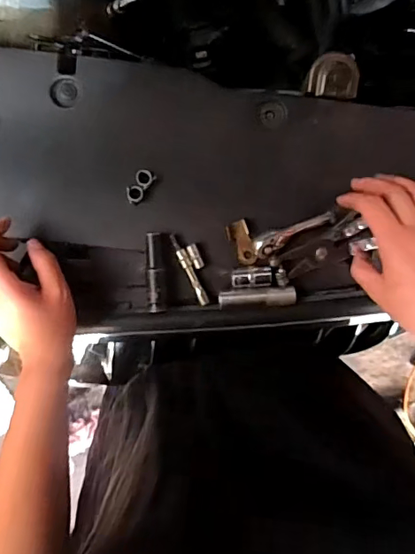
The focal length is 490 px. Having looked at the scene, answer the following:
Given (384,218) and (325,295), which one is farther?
(325,295)

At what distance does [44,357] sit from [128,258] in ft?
0.414

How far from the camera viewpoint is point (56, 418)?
0.454 metres

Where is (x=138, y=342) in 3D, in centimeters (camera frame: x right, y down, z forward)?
(-7.8, 7.4, 56.1)

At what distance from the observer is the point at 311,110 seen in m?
0.502

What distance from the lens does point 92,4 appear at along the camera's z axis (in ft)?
2.049

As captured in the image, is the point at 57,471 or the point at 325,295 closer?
the point at 57,471

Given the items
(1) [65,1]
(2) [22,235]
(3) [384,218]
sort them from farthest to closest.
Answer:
(1) [65,1] > (2) [22,235] > (3) [384,218]

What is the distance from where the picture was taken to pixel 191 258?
496 mm

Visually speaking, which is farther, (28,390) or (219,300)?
(219,300)

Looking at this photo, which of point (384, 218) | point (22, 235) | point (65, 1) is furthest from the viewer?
point (65, 1)

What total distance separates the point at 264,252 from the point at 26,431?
271 mm

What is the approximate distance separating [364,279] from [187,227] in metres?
0.183

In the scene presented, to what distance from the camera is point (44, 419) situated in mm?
443

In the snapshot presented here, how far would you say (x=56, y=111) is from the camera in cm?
49.9

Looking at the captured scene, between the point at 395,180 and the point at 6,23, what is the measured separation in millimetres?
487

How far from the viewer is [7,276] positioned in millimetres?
435

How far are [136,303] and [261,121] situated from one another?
23.2 centimetres

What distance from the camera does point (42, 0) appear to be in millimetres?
573

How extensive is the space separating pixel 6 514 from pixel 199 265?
0.886ft

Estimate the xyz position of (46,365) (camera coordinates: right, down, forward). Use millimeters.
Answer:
(-145, 80, 449)

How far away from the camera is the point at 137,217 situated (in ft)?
1.648

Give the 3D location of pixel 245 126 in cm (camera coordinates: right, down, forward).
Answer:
(4.0, -15.8, 51.2)
